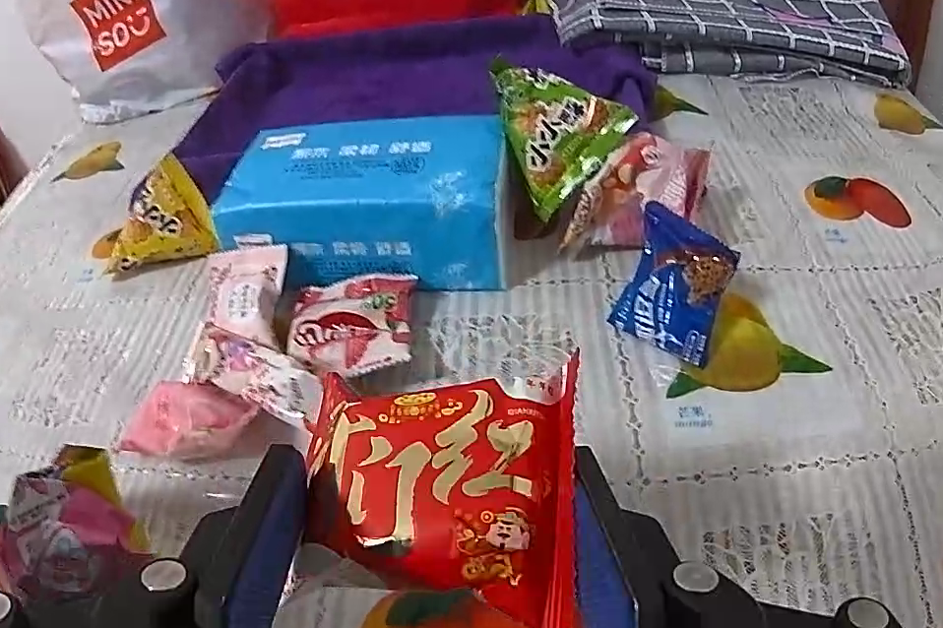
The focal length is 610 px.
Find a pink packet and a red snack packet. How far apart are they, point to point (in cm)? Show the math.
Pink packet: at (354, 326), depth: about 29.1 cm
Red snack packet: at (447, 486), depth: about 10.6 cm
Difference across the image: about 4.6 cm
Depth difference = 29.1 - 10.6 = 18.5 cm
Straight-line distance = sqrt(difference across the image^2 + depth difference^2) = sqrt(4.6^2 + 18.5^2) = 19.1 cm
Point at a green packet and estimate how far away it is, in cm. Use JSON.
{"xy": [562, 131], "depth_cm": 29.2}
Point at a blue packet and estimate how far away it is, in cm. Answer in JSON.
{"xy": [676, 286], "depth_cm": 25.7}
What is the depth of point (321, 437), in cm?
12.1
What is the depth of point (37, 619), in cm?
6.7
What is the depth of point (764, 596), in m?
0.181
